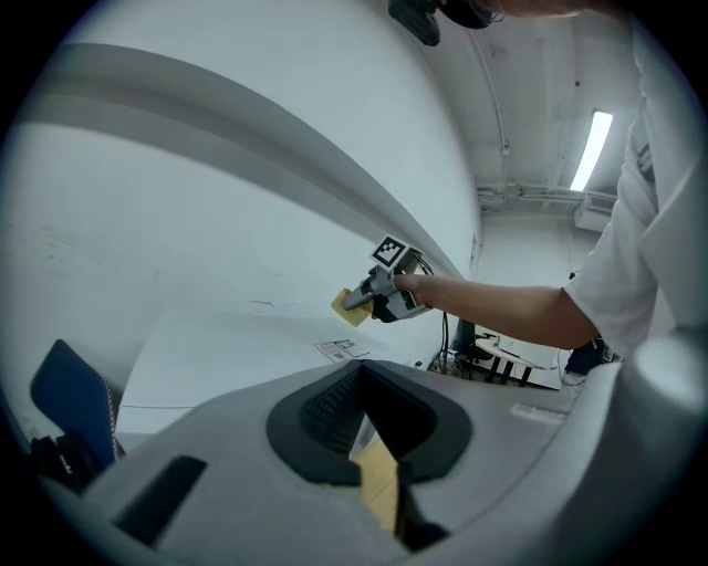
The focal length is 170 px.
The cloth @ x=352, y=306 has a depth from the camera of 35.9 centimetres.
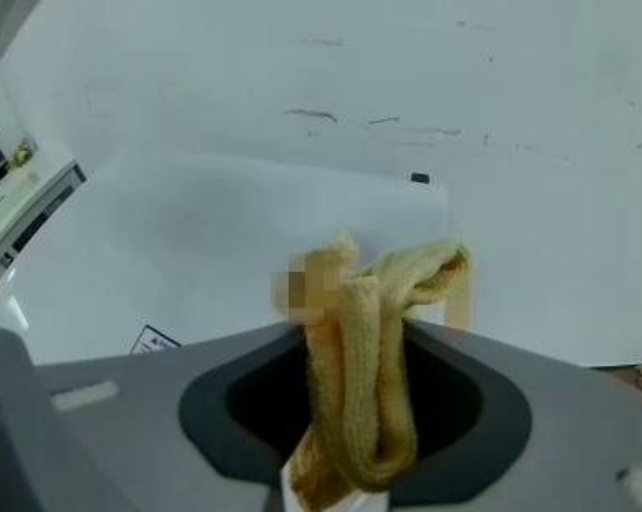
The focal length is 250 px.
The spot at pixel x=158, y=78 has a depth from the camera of 35.2 centimetres.
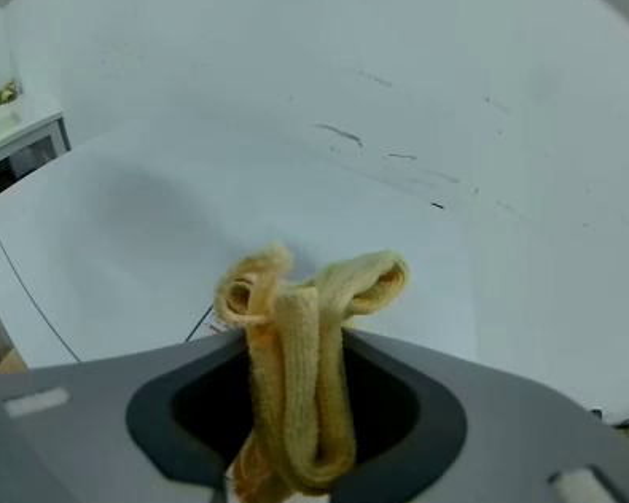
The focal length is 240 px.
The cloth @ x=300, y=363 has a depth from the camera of 9.2 centimetres.
